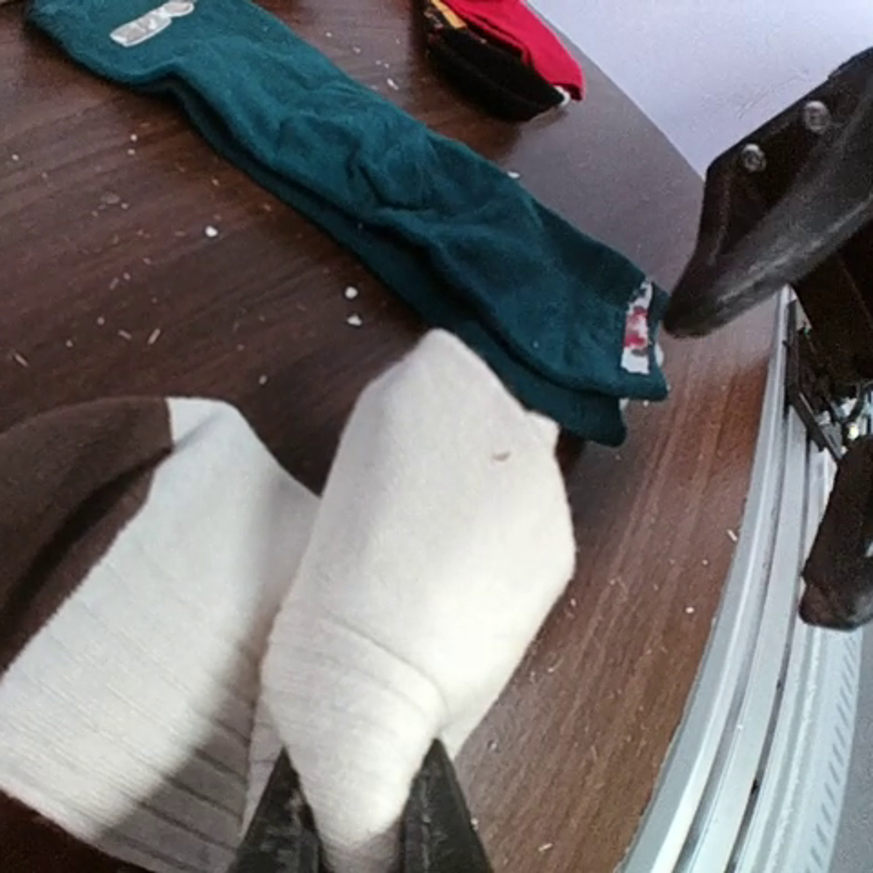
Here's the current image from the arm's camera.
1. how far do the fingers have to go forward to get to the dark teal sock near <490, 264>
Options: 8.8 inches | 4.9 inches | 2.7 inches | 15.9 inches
4.9 inches
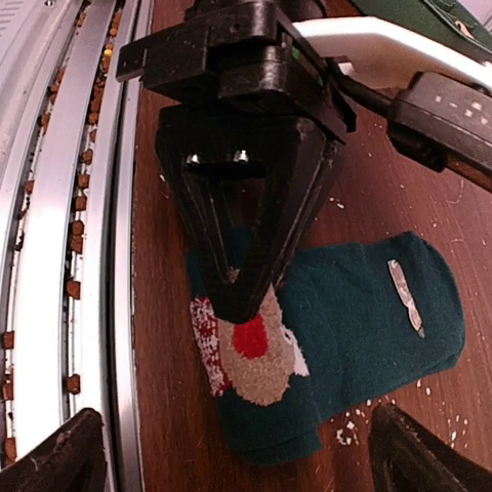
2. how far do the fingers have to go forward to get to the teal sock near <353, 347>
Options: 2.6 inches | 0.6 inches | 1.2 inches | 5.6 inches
2.6 inches
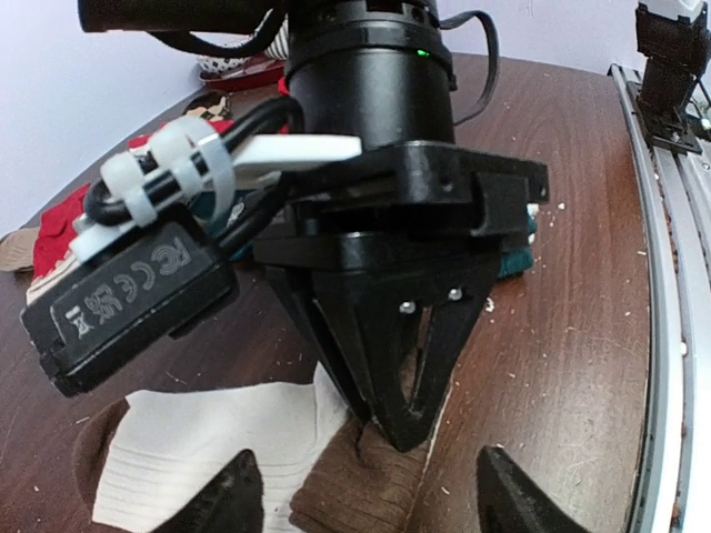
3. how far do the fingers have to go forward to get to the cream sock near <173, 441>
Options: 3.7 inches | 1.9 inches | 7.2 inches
1.9 inches
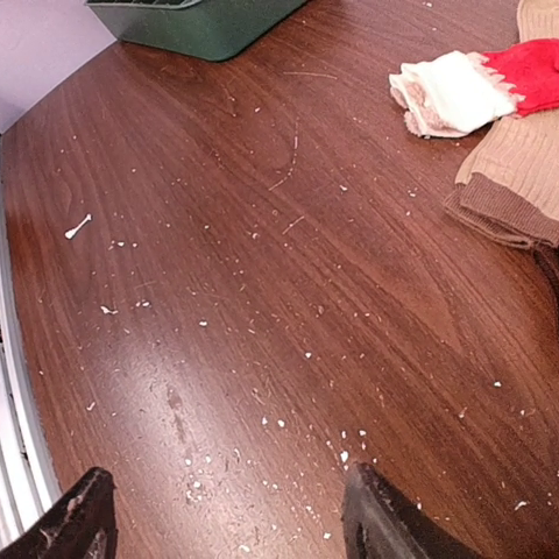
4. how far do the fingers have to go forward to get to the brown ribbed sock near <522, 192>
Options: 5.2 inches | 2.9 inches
5.2 inches
